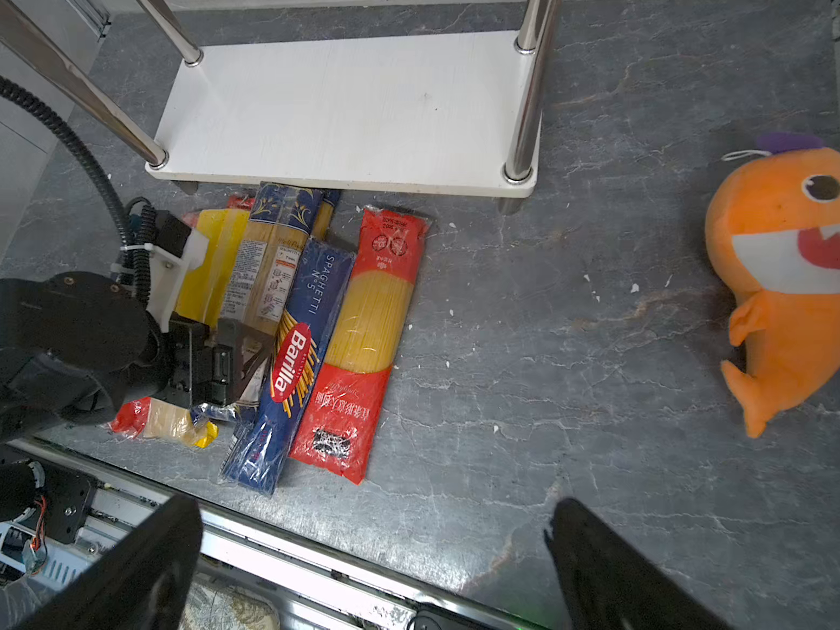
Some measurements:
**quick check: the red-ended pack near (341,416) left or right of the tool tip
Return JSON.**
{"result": "left"}

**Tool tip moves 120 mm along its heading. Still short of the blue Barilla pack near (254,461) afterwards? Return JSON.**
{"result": true}

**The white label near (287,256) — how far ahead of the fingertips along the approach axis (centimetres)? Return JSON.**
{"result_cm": 33.3}

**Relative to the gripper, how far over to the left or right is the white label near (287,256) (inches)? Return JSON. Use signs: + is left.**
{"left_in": 3.8}

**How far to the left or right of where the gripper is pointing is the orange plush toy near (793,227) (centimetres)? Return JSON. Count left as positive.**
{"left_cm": -34.2}

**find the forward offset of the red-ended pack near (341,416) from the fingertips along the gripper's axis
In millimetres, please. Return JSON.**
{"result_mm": 237}

